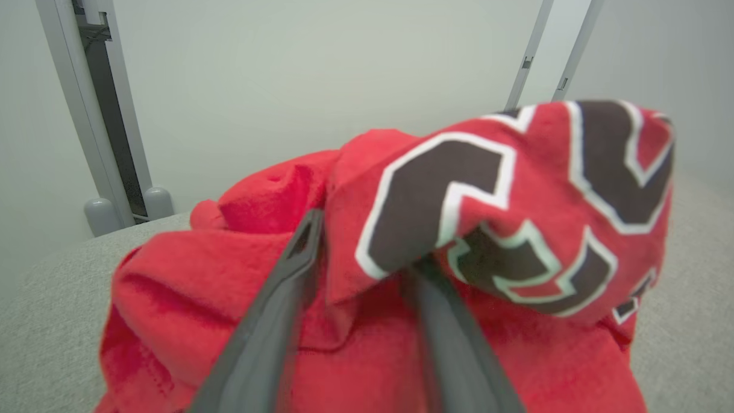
measured distance the seat near x=38, y=302 to the point at x=49, y=120	12.3 in.
the seat near x=38, y=302 vs the point at x=347, y=69 closest	The seat near x=38, y=302.
camera depth of the point at x=87, y=223	17.3 in.
the point at x=125, y=211 depth	18.4 in.
the point at x=185, y=130 observed depth	18.2 in.
